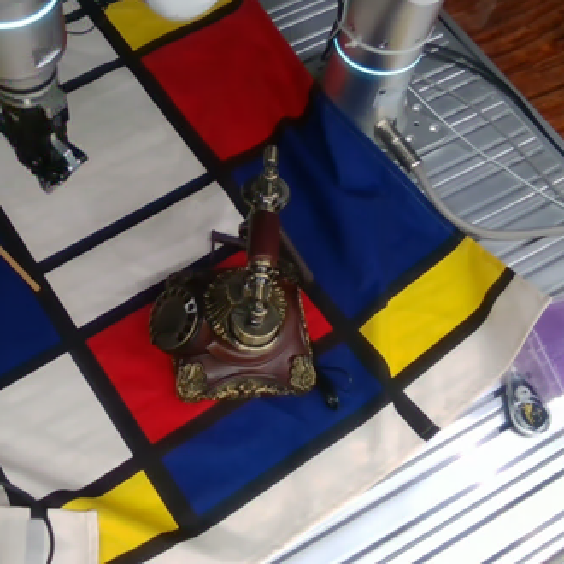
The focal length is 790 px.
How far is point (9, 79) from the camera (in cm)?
76.2
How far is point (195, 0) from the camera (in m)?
0.663
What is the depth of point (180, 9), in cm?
66.1
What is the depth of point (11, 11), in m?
0.686
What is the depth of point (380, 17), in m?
0.998
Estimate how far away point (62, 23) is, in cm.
75.6
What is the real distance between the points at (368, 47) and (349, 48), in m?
0.033
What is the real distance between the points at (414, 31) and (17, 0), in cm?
55.9
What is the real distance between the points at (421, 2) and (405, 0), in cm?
2.1
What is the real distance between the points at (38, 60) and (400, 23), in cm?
49.4
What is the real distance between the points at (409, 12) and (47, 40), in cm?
48.7
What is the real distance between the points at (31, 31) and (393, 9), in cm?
49.1
